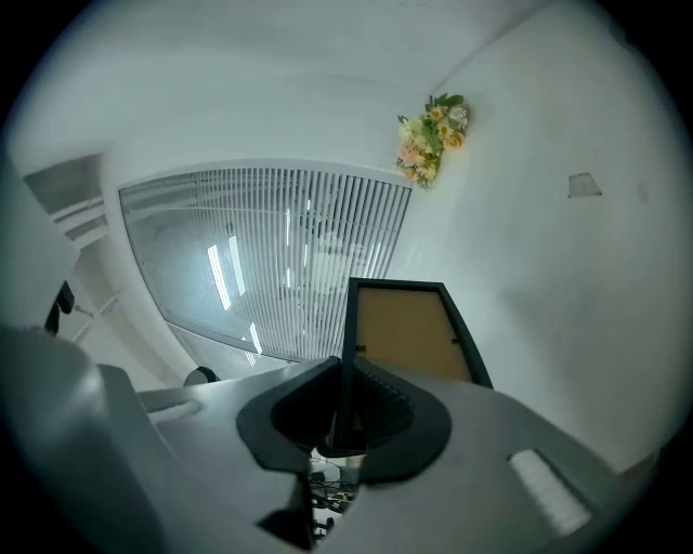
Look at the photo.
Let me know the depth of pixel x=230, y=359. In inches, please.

~47.4 in

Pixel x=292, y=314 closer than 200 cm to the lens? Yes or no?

yes

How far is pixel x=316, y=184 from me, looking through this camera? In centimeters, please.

~49.4 cm

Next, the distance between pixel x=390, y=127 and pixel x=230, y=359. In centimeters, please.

~187.4 cm

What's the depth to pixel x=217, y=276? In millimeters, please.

~715 mm

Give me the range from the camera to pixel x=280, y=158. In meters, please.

~0.452 m

